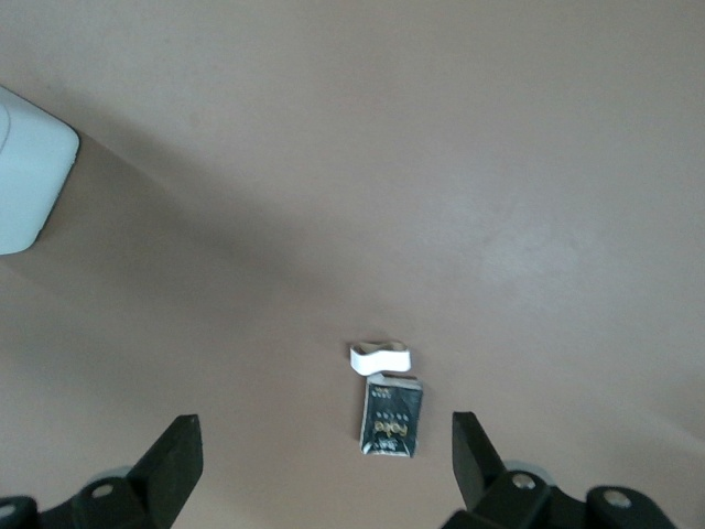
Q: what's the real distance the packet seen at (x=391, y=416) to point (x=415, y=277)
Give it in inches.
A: About 5.3 inches
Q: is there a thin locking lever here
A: No
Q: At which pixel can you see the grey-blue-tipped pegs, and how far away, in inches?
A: I don't see the grey-blue-tipped pegs anywhere in the frame.
